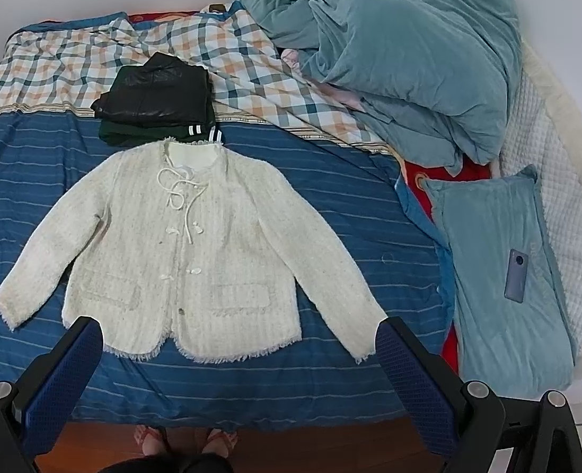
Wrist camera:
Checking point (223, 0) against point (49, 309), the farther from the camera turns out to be point (223, 0).
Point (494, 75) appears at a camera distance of 0.765 meters.
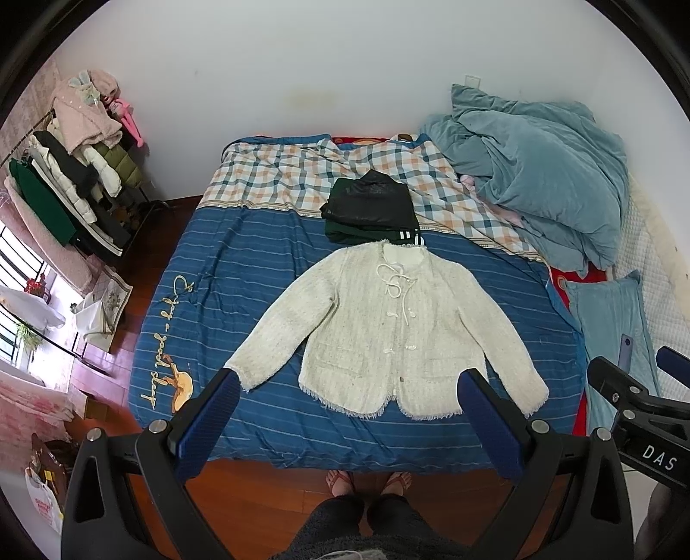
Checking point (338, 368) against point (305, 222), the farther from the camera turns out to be point (305, 222).
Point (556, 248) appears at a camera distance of 0.770 meters.
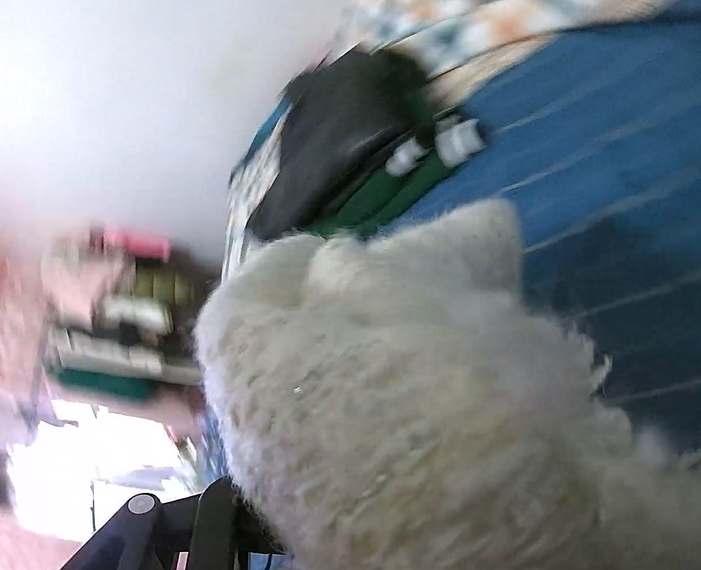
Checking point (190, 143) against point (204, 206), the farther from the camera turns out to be point (204, 206).
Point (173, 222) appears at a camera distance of 1.571 meters.
